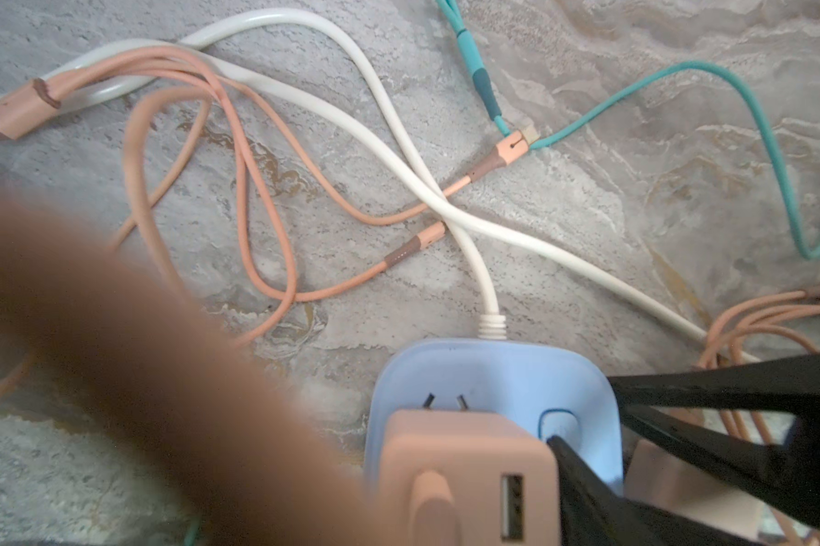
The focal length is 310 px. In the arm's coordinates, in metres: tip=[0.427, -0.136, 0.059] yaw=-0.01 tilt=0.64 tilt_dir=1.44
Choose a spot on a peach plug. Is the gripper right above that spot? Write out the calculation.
Peach plug: at (469, 476)
Spot straight below the gripper: (430, 455)
Error right in the picture ≈ 0.006 m
Error up in the picture ≈ 0.006 m (measured parallel to the ground, though from here the point appears below the landing spot)
Picture right, in the arm's axes = (cos(yaw), sin(yaw)) = (cos(-0.01), sin(-0.01)) = (1.000, -0.010)
Picture up, in the arm's axes = (-sin(yaw), cos(yaw)) = (0.010, 1.000)
Move = error right × picture right + error up × picture up = 0.006 × (1.000, -0.010) + 0.006 × (0.010, 1.000) = (0.006, 0.006) m
New position = tip + move = (0.427, -0.136) + (0.006, 0.006) = (0.433, -0.130) m
Distance to move = √(0.006² + 0.006²) = 0.008 m
Lined up (within 0.02 m)? 0.008 < 0.02, so yes
